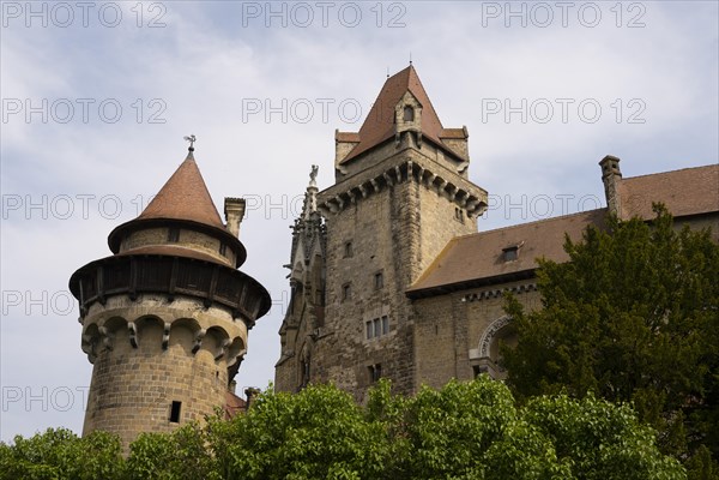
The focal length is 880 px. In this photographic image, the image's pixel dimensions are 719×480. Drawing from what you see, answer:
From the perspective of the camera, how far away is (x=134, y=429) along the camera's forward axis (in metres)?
28.9

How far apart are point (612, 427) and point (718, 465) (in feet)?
11.3

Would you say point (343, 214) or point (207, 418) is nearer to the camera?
point (207, 418)

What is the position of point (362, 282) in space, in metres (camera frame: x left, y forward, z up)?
(-0.14, 41.56, -2.01)

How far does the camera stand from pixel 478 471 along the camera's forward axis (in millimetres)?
18469

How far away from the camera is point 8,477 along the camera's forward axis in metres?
23.5

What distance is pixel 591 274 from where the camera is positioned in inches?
960

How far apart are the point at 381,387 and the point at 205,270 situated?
1178cm

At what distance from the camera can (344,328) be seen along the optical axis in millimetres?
41406

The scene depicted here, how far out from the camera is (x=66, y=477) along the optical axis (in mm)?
22969

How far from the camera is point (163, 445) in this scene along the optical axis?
22281mm

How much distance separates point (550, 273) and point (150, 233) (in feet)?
49.3

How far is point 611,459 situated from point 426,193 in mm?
24609

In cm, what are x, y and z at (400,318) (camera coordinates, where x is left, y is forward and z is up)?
(-183, 3884, -347)

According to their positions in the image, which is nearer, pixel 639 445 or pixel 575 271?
pixel 639 445

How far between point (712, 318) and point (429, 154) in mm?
22548

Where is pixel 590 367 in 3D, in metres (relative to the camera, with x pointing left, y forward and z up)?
(-5.79, 22.06, -3.20)

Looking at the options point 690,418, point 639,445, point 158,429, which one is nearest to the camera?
point 639,445

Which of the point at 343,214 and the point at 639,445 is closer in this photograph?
the point at 639,445

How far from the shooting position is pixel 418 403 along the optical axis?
68.0 feet

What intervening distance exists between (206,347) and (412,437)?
13.0 meters

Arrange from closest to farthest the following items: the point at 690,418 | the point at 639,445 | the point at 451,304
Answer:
the point at 639,445
the point at 690,418
the point at 451,304

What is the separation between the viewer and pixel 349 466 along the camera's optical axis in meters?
19.1
